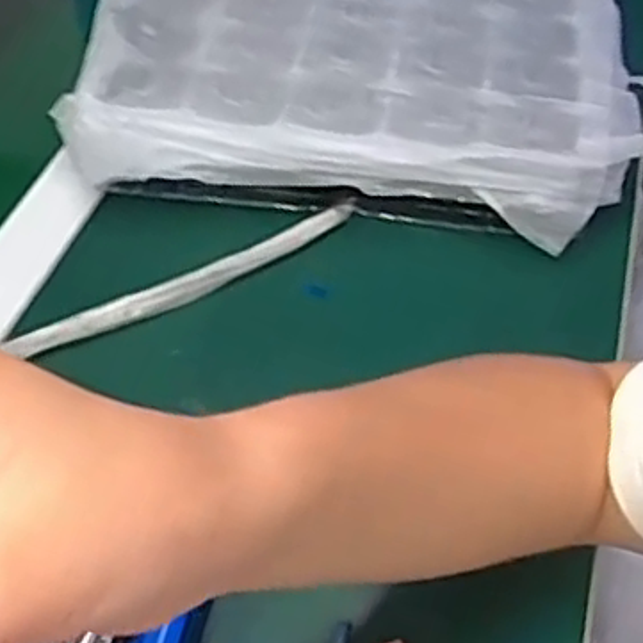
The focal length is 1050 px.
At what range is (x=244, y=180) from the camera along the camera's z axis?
53.7cm

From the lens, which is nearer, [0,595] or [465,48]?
[0,595]

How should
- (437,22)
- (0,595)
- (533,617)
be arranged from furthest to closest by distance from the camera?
(437,22)
(533,617)
(0,595)

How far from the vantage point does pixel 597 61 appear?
574 mm

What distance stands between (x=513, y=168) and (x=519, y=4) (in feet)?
0.433

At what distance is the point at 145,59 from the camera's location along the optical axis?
0.564 meters

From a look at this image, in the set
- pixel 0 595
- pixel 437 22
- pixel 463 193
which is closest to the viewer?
pixel 0 595

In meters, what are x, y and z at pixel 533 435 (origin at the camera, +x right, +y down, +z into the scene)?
(0.070, 0.038, 0.347)

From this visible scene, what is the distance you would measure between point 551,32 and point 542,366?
0.272 m

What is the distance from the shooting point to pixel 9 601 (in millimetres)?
190

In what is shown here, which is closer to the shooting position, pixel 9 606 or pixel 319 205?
pixel 9 606

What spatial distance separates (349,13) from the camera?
0.597m

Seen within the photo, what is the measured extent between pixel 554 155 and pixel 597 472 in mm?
207

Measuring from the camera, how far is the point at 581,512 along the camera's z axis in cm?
37.2

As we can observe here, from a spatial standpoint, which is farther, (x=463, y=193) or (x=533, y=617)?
(x=463, y=193)

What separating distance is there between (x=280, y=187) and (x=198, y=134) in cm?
5.0

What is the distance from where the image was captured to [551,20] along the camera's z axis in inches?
23.35

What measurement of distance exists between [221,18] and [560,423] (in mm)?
341

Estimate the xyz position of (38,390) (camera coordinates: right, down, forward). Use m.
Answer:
(-0.057, 0.014, 0.215)

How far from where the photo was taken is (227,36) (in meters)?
0.580

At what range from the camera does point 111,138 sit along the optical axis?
53.6 centimetres

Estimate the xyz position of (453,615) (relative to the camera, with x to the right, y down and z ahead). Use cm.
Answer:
(5.0, 11.2, 40.3)

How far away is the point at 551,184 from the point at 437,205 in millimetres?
60
